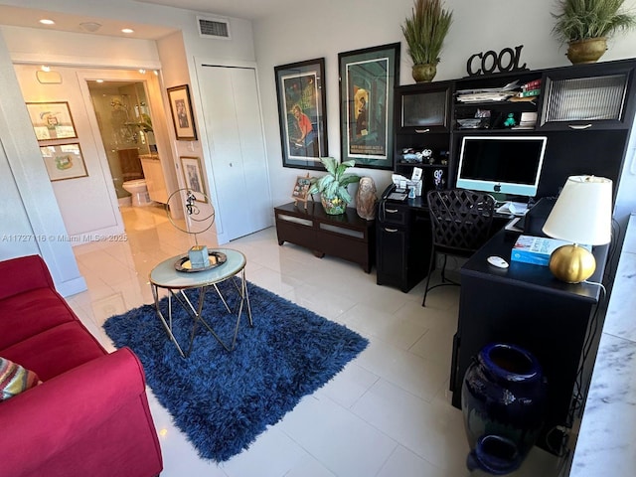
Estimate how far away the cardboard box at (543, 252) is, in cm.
158.8
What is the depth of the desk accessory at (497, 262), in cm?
156.4
